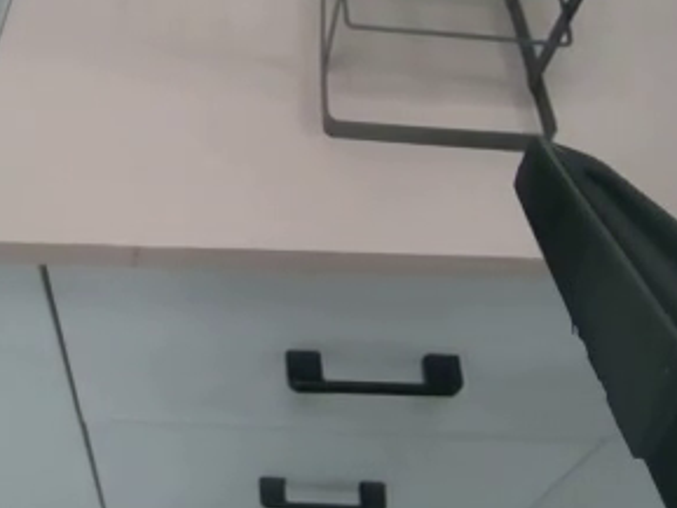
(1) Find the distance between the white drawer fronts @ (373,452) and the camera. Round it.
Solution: 57 cm
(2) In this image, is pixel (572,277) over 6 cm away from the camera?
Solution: yep
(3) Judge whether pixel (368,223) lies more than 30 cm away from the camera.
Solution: yep
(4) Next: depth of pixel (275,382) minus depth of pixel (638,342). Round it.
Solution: 36 cm
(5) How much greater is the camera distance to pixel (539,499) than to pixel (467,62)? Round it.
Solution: 22 cm
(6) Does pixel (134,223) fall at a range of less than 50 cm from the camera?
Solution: yep
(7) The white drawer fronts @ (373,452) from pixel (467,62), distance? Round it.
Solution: 28 cm
